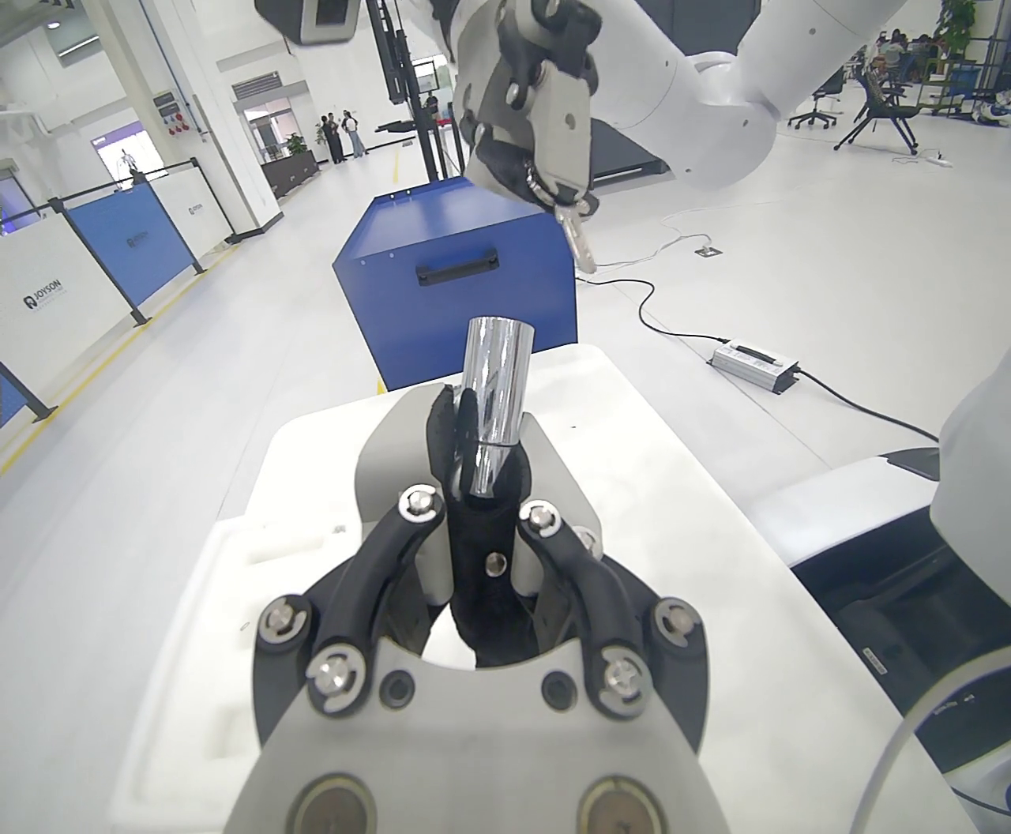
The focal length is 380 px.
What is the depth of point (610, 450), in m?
0.487
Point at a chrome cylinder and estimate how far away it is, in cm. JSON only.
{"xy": [500, 346], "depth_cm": 10.7}
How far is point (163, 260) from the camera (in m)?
3.958
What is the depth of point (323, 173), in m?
6.504
